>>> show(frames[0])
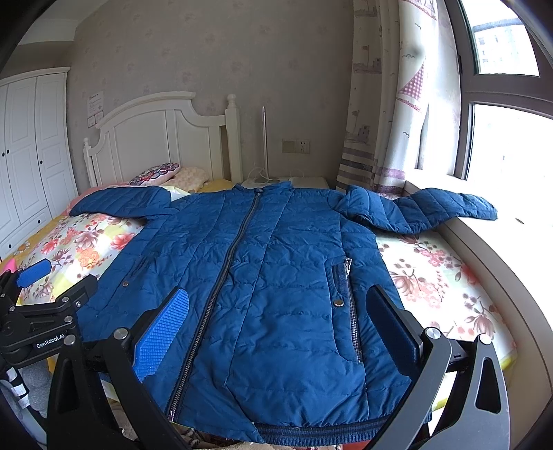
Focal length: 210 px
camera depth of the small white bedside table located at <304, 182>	1.22 m
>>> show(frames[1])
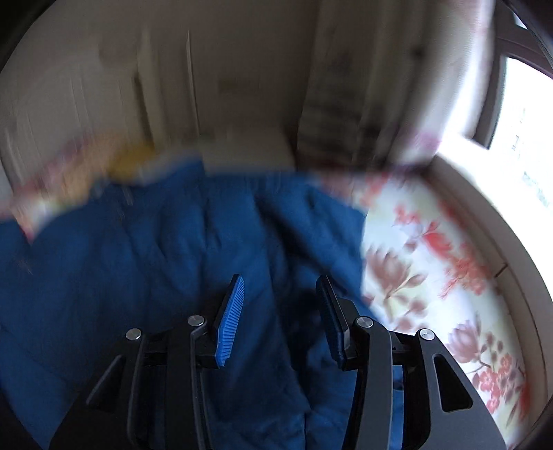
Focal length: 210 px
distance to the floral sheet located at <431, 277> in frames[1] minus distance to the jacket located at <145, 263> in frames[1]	0.03 m
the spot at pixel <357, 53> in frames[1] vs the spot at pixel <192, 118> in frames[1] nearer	The spot at pixel <357, 53> in frames[1]
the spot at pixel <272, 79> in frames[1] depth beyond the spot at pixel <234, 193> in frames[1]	0.54 m
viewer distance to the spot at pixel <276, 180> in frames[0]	1.28 m
